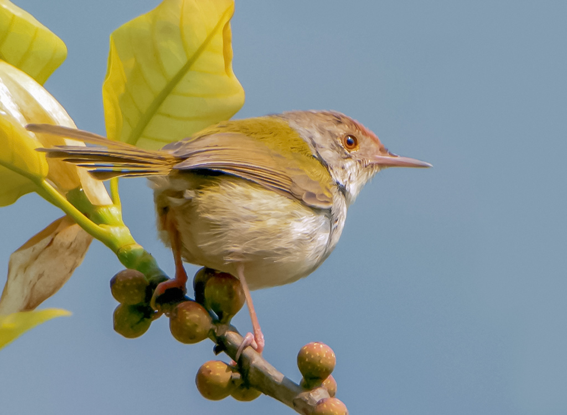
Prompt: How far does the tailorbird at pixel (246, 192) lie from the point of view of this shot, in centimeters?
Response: 27.7

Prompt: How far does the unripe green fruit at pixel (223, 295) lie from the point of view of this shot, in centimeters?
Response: 22.8

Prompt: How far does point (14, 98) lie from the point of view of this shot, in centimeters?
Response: 22.6

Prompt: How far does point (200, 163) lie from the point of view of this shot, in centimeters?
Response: 26.9

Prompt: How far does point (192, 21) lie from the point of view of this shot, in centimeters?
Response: 23.7

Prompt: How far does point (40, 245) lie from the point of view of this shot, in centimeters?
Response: 24.2

